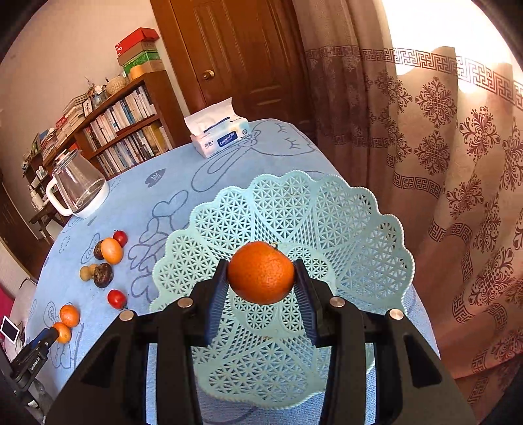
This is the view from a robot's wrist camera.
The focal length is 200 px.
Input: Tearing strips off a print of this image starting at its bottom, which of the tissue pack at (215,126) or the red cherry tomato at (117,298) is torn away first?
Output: the red cherry tomato
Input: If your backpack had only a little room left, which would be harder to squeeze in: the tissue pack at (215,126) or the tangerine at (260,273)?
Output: the tissue pack
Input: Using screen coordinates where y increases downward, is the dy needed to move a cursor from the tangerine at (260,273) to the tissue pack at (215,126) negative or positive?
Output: negative
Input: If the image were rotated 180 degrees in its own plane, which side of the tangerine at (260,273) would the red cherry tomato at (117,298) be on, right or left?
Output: right
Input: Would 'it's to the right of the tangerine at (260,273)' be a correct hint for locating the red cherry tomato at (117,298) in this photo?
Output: no
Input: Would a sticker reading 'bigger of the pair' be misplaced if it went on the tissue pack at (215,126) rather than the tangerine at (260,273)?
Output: no
